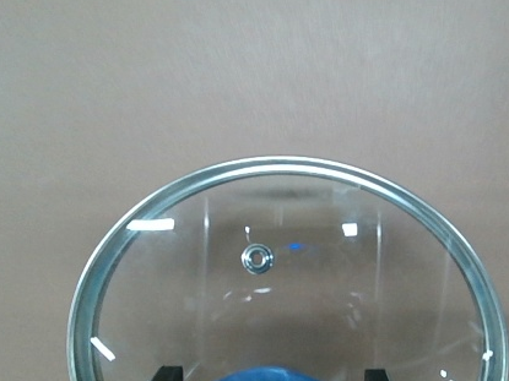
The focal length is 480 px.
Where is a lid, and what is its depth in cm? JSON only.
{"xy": [308, 266], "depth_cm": 24.6}
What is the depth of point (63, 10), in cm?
25.1
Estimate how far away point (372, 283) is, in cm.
24.8
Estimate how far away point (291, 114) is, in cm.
25.7
